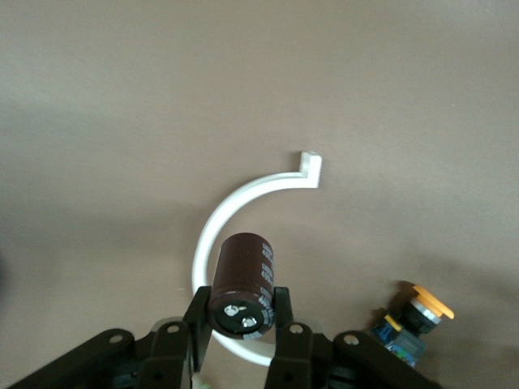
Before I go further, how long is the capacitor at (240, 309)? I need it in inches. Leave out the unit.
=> 2.1
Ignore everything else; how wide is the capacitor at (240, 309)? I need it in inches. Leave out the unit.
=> 1.1
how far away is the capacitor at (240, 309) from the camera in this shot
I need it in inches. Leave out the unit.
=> 5.4
